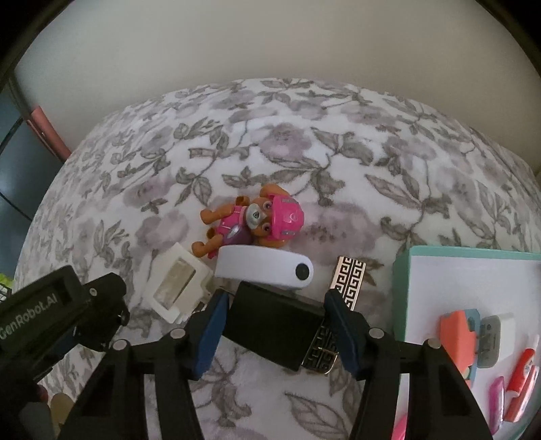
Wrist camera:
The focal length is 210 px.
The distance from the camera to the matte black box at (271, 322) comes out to 10.4 cm.
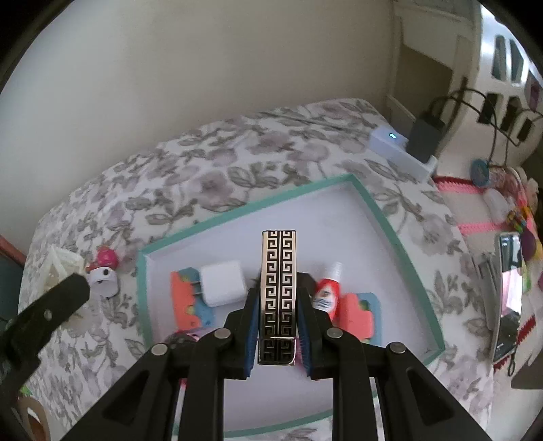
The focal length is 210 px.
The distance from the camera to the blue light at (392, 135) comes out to 26.4 cm.
